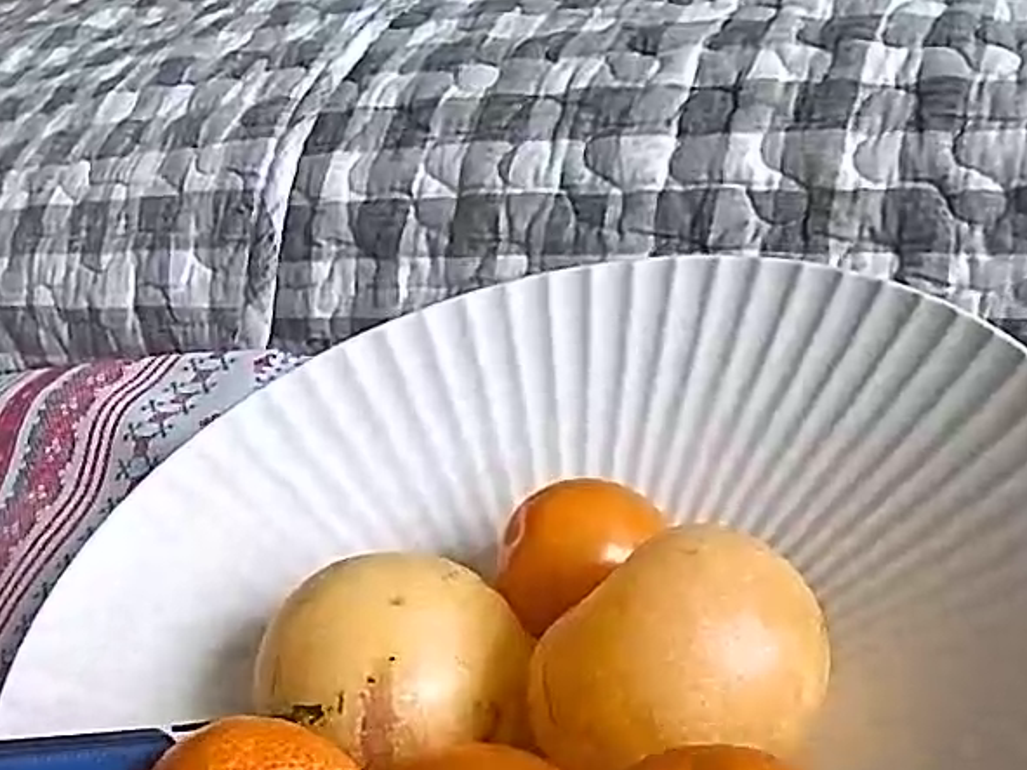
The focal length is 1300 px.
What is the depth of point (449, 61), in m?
0.366
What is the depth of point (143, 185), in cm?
36.6
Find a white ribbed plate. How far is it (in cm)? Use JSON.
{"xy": [946, 497], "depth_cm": 23.2}
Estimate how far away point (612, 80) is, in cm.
33.9
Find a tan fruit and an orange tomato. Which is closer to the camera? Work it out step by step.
Tan fruit: at (704, 638), depth ≈ 19.4 cm
Orange tomato: at (569, 529), depth ≈ 23.5 cm
Depths: 19.4 < 23.5
Closer: tan fruit
